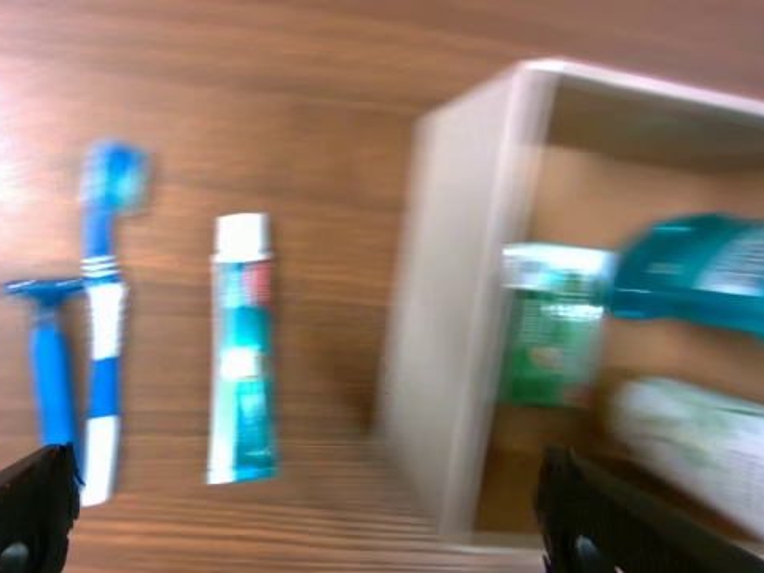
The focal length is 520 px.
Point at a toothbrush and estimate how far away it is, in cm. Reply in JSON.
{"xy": [115, 166], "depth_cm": 25.5}
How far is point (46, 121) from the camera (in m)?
0.255
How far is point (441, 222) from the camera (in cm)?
24.7
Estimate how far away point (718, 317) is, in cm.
23.1
